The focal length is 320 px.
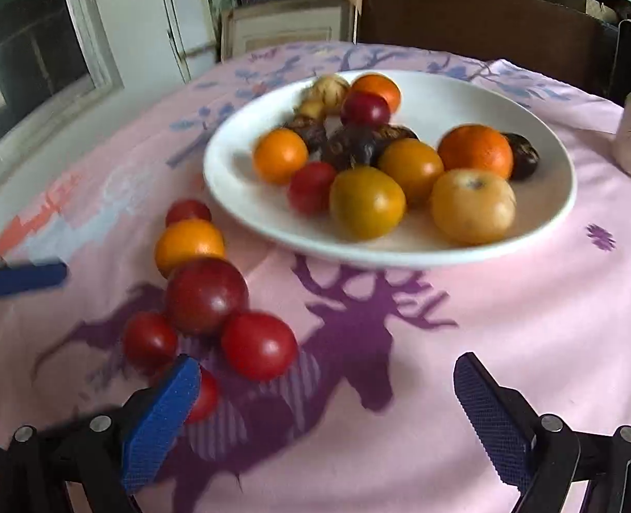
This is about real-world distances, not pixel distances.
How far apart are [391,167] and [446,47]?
97.4 centimetres

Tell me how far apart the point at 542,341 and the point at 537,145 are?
14.8 centimetres

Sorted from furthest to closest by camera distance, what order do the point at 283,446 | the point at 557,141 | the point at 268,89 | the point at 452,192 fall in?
the point at 268,89
the point at 557,141
the point at 452,192
the point at 283,446

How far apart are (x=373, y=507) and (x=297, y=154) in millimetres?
183

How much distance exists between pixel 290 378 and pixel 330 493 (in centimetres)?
5.2

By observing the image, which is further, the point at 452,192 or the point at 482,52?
the point at 482,52

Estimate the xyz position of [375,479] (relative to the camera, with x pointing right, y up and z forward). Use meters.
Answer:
(0.022, -0.083, 0.096)

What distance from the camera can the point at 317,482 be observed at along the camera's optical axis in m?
0.099

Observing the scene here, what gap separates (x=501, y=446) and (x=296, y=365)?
3.53 inches

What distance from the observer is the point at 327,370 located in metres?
0.129

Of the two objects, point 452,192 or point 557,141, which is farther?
point 557,141

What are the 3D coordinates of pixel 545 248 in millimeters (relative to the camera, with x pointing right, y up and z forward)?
(136, 6, 152)

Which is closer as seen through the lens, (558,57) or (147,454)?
(147,454)

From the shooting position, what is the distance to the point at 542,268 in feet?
0.472

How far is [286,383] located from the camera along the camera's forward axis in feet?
0.419

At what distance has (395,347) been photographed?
0.130 m

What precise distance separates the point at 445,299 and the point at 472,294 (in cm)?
1.5

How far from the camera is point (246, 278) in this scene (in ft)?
0.547

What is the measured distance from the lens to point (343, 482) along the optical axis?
0.320 feet

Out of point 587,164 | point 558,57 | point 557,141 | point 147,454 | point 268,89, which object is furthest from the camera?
point 558,57

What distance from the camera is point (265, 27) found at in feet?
3.342

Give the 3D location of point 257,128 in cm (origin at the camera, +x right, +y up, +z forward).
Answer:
(-4.9, 10.6, 24.7)

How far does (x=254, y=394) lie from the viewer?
0.414ft
